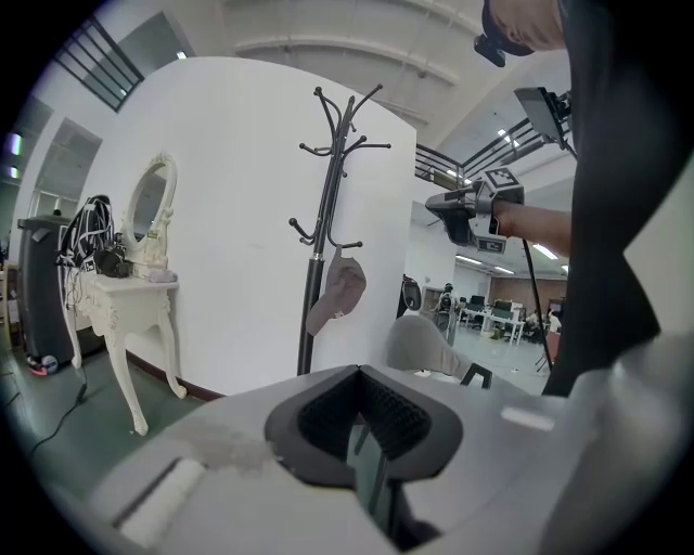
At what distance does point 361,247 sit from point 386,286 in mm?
246

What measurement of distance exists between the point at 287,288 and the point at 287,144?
2.726ft

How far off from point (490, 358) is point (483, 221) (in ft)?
17.53

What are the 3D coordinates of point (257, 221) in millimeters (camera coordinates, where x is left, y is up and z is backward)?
(476, 299, -746)

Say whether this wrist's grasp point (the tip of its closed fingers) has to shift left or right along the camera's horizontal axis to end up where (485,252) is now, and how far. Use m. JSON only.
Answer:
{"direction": "right", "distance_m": 0.255}

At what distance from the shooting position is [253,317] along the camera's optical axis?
0.75 metres

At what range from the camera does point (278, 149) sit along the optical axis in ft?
2.44

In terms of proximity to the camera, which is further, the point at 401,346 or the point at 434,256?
the point at 434,256

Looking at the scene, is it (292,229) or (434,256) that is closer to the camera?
(292,229)

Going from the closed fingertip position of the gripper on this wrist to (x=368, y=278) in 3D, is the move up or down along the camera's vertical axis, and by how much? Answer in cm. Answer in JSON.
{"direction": "up", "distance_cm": 6.2}

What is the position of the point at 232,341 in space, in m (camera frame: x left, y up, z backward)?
(0.633, -0.336, -0.735)

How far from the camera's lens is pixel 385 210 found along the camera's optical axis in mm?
848

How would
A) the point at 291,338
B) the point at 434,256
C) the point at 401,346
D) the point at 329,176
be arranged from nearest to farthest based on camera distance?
the point at 329,176 → the point at 401,346 → the point at 291,338 → the point at 434,256

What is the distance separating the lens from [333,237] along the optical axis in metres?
0.81

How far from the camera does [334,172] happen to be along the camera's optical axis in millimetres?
500

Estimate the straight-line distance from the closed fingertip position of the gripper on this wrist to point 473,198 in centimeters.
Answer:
33.2

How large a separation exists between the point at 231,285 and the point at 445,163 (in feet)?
13.82

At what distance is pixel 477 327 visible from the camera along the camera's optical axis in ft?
15.56

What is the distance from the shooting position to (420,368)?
2.272ft

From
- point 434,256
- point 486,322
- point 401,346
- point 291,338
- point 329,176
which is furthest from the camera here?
point 486,322

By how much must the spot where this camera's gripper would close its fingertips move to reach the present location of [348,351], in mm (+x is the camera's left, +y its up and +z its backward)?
(17, -335, -723)

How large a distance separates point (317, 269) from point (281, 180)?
2.027 feet

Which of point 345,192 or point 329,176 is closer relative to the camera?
point 329,176

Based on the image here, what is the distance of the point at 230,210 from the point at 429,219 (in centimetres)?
359.9

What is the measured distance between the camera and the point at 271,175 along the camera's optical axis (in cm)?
74.6

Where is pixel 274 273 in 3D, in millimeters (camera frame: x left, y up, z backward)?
(375, 30, -768)

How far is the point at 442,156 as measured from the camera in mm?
2627
